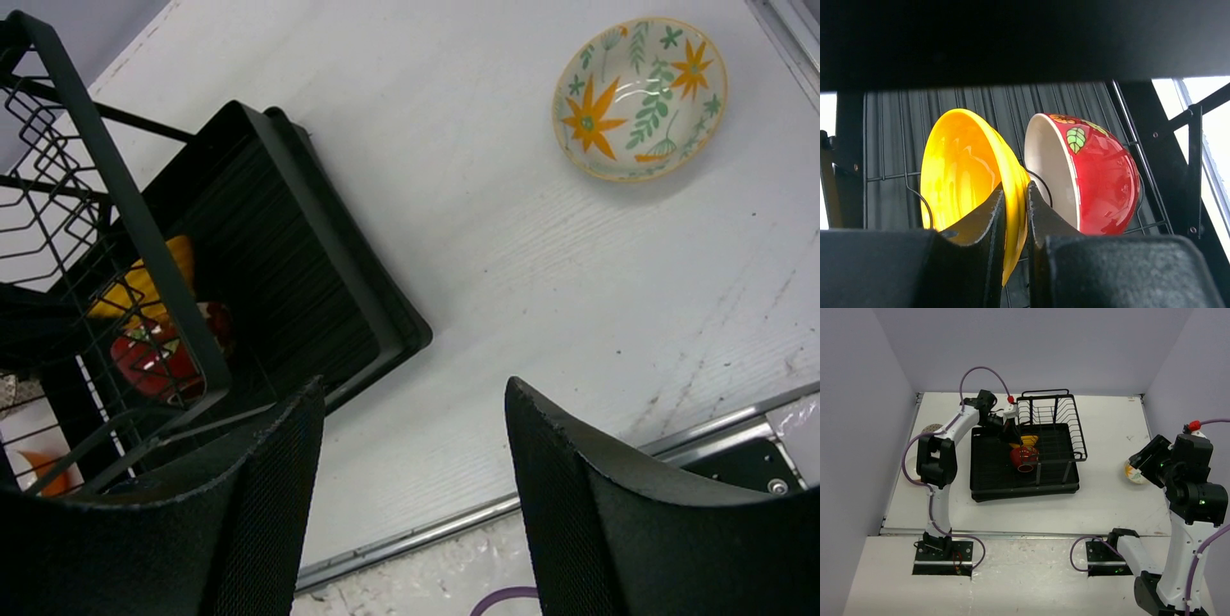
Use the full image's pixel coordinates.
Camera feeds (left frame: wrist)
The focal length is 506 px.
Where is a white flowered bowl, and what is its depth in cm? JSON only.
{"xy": [641, 97], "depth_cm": 41.0}
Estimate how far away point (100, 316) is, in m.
0.456
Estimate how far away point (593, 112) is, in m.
0.421
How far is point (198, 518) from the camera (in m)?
0.063
